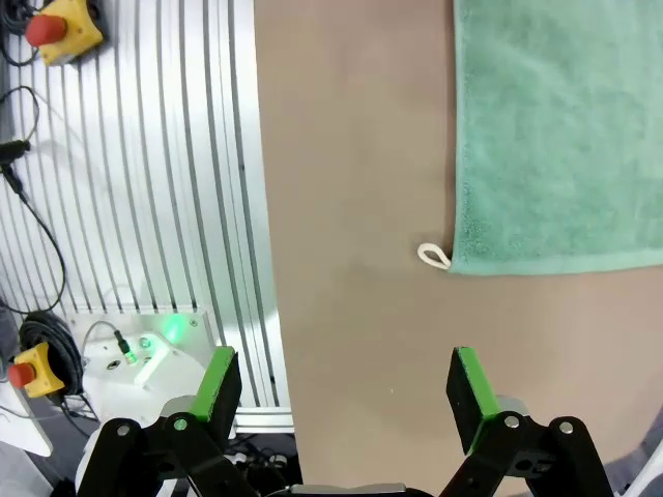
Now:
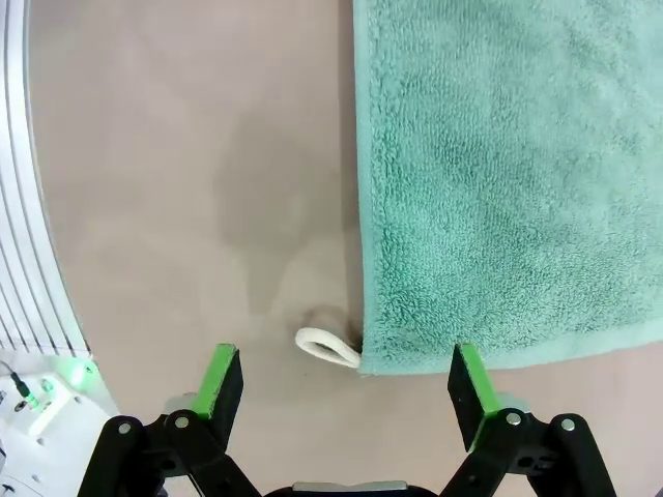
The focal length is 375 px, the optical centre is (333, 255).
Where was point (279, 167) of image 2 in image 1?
[418, 154]
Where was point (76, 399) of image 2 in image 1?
[174, 352]
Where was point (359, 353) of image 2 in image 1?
[450, 259]
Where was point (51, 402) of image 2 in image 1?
[150, 357]
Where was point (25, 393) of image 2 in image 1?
[125, 350]
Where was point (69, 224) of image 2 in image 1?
[282, 180]
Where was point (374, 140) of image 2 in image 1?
[463, 143]
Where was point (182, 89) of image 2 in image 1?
[371, 110]
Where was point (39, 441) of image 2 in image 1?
[145, 388]
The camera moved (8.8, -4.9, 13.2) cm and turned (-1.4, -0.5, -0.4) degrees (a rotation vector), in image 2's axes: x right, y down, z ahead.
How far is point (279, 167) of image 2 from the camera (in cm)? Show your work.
Same point in image 1: (418, 154)
Lens distortion: small
Corrected for the turn = (418, 154) rotated by (1.4, 0.5, 0.4) degrees = (423, 145)
Shift in x = 423 - 279 = 144 px
Pixels from centre = 423 - 333 = 90 px
Depth = (focal length * move right - pixels from centre * move ahead) / shift = (375 * 8.8 - 90 * 13.2) / 144 = (3300 - 1188) / 144 = 2112 / 144 = 14.7 cm
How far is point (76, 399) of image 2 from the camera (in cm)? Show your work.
Same point in image 1: (174, 352)
Lens distortion: too large to triangulate
Estimated depth ~ 34.7 cm
